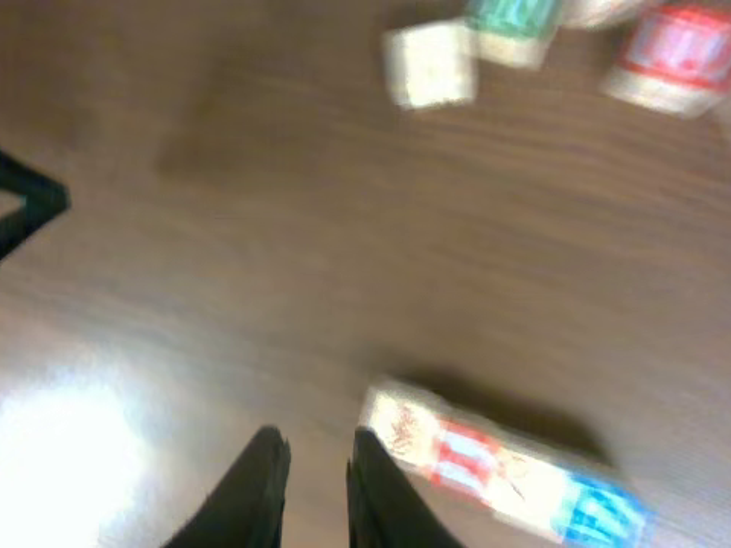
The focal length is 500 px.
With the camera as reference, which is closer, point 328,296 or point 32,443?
point 328,296

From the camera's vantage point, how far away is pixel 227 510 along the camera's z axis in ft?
0.200

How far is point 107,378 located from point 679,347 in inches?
12.76

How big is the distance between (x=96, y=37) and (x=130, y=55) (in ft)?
0.102

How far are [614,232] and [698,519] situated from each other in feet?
0.457

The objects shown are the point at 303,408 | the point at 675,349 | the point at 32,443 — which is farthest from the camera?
the point at 32,443

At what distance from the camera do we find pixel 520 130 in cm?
26.1

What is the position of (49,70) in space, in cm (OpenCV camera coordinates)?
(-21.8, -14.1, 31.7)

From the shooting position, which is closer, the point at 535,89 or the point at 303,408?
the point at 535,89

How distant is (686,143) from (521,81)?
0.081m

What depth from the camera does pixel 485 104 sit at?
0.264 meters

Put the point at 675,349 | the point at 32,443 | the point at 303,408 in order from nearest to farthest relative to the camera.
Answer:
the point at 675,349 → the point at 303,408 → the point at 32,443

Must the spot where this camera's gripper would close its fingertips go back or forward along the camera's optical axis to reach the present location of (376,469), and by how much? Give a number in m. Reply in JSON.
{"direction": "back", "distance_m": 0.019}

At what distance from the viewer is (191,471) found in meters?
0.297

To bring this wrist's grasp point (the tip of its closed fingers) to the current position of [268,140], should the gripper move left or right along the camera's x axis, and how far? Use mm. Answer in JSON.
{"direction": "left", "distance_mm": 47}

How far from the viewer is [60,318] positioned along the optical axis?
1.034ft

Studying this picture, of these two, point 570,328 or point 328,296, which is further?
point 328,296

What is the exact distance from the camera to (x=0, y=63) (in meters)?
0.325

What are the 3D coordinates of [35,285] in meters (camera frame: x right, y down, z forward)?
(-0.229, 0.008, 0.319)

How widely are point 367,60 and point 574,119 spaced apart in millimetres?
112

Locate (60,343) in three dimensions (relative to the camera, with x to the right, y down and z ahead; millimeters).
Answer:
(-208, 47, 315)

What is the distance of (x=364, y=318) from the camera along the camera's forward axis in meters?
0.276

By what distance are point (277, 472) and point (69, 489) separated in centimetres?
31.9

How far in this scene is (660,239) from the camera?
249 millimetres

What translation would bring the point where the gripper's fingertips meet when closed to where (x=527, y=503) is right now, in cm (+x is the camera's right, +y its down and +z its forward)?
(8.3, 6.9, 13.8)

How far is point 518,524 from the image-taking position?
261 millimetres

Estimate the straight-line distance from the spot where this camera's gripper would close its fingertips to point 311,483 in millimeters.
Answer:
207
